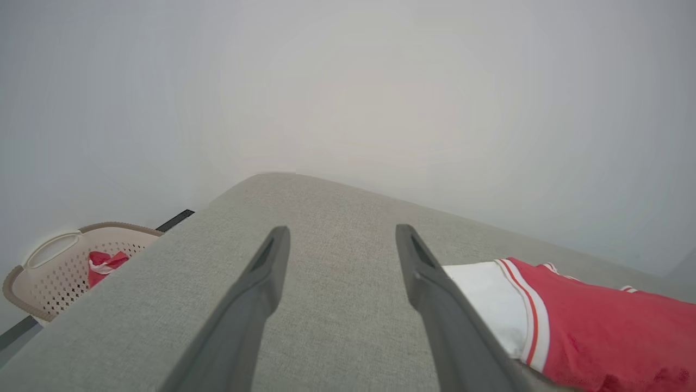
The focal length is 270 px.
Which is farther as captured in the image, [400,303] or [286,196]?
[286,196]

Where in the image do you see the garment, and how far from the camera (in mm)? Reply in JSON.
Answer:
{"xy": [598, 332], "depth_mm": 208}

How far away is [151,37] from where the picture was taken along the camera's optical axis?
594 mm

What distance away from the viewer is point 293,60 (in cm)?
56.4

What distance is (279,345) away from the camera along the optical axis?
0.733 feet

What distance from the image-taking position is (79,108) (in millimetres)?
501

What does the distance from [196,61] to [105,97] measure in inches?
7.95

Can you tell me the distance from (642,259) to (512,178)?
404 mm

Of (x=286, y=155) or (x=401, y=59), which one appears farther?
(x=286, y=155)

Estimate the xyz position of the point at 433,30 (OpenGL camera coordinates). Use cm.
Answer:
(15.9, 29.1, -48.5)

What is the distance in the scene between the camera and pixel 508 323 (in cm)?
24.0

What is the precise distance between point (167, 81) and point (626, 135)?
1.03 meters

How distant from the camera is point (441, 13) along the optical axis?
469 mm

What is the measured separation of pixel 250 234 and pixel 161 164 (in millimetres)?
574

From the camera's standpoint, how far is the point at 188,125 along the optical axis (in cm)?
70.9

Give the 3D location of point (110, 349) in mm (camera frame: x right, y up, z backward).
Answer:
(-194, -132, -208)

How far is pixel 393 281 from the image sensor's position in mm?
288

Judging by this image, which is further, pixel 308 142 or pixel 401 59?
pixel 308 142
